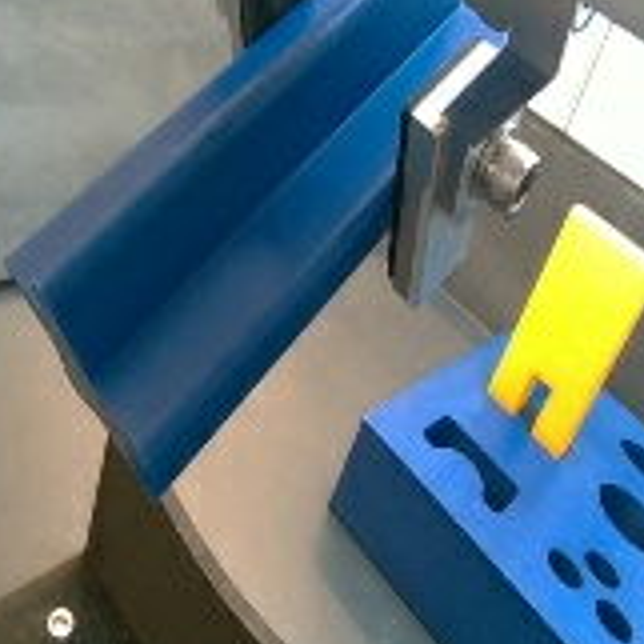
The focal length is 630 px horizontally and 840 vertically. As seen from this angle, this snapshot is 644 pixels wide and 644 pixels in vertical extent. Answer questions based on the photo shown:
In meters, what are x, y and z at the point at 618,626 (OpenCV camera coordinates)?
(0.143, 0.110, 0.302)

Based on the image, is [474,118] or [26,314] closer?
[474,118]

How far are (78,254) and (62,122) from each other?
0.324m

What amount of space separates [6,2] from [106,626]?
294 mm

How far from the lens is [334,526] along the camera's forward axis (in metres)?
0.341

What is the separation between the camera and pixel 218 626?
21.3 cm

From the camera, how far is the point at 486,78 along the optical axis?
11.9cm

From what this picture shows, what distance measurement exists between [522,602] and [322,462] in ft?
0.426

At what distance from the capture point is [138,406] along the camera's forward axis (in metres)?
0.112

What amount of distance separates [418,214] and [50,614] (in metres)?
0.193

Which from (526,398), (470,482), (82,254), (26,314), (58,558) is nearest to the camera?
(82,254)

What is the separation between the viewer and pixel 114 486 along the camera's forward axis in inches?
9.46

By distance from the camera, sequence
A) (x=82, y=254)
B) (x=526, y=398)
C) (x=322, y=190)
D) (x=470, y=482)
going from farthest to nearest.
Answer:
(x=526, y=398) → (x=470, y=482) → (x=322, y=190) → (x=82, y=254)

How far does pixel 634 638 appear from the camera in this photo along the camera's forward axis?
29.2 cm

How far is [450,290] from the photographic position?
0.606 metres

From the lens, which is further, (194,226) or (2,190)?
(2,190)

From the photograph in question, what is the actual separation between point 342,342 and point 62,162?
215 millimetres

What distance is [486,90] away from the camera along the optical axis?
0.391 ft

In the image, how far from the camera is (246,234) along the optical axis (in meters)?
0.129

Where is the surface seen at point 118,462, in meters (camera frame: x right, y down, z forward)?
(-0.077, 0.040, 0.237)

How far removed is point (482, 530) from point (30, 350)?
0.246m

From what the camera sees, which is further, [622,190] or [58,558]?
[622,190]

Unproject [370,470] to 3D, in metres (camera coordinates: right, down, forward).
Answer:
(0.025, 0.058, 0.327)
